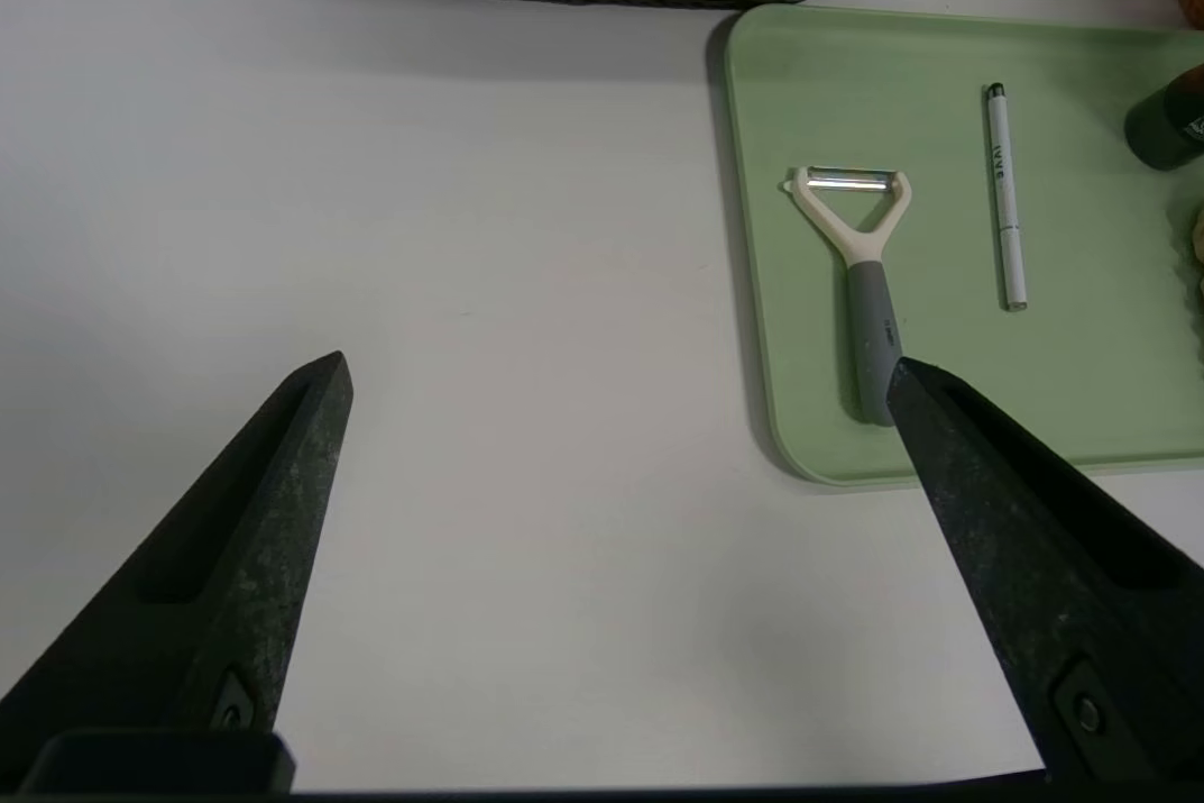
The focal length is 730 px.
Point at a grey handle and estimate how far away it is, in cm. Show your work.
Location: (869, 299)
Edge pixels: (870, 260), (881, 425)
Span in the image = √((881 − 870)² + (425 − 260)²) = 165 px
Real span ≈ 8.5 cm
Depth = focal length × real span / span in the image = 730 × 8.5 / 165 = 37.6 cm
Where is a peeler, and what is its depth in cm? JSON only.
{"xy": [860, 245], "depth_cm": 37.6}
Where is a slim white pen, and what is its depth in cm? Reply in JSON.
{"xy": [1009, 228], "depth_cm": 40.0}
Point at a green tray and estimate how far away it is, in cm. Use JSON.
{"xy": [854, 82], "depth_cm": 41.1}
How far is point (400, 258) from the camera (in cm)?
34.8
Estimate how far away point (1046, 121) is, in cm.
42.8
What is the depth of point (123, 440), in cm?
31.1
